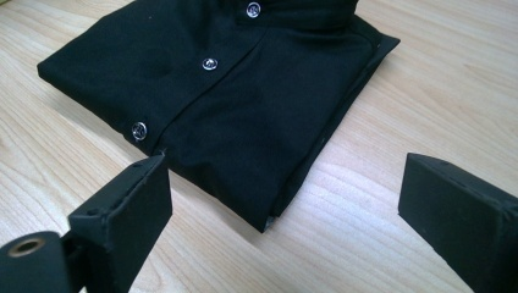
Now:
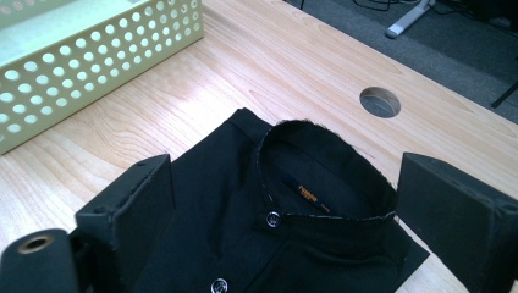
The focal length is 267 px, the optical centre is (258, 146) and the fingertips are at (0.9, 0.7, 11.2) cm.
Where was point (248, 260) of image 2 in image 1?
[235, 46]
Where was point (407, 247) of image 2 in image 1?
[379, 37]
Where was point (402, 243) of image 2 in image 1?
[374, 33]
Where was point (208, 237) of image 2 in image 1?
[194, 36]
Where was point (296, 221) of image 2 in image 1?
[275, 5]
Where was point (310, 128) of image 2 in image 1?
out of view
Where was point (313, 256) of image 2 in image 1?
[295, 38]
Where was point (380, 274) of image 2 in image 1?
[357, 49]
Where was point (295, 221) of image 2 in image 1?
[274, 5]
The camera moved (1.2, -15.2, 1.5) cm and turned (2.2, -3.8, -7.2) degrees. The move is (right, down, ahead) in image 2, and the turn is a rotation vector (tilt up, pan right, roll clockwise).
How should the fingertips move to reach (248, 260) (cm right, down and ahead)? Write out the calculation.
In image 1: (235, 46)
Lens distortion: small
With the camera's turn undone = (235, 46) rotated by (-2.2, 3.8, 7.2) degrees = (265, 57)
Disparity in y = 57 - 260 = -203 px
Pixels from centre = 57 - 146 = -89 px
Depth = (focal length × move down - pixels from centre × move ahead) / disparity = (267 × (-15.2) - (-89) × 1.5) / (-203) = (-4058.4 - (-133.5)) / (-203) = -3924.9 / (-203) = 19.3 cm
Right of the camera = (x - centre x) × depth / focal length = (248 - 258) × 19.3 / 267 = -0.7 cm
Down from the camera = (y - centre y) × depth / focal length = (260 - 146) × 19.3 / 267 = 8.2 cm
Offset = (right, down, depth) - fingertips = (-0.7, 8.2, 19.3) - (0.9, 0.7, 11.2) = (-1.6, 7.5, 8.1) cm
Is that point where the fingertips would close? no
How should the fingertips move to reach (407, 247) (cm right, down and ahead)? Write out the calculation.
In image 1: (379, 37)
Lens distortion: small
With the camera's turn undone = (379, 37) rotated by (-2.2, 3.8, 7.2) degrees = (412, 63)
Disparity in y = 63 - 247 = -184 px
Pixels from centre = 63 - 146 = -83 px
Depth = (focal length × move down - pixels from centre × move ahead) / disparity = (267 × (-15.2) - (-83) × 1.5) / (-184) = (-4058.4 - (-124.5)) / (-184) = -3933.9 / (-184) = 21.4 cm
Right of the camera ≈ 12.1 cm
Down from the camera ≈ 8.2 cm
Offset = (right, down, depth) - fingertips = (12.1, 8.2, 21.4) - (0.9, 0.7, 11.2) = (11.2, 7.5, 10.2) cm
Is that point where the fingertips would close? no
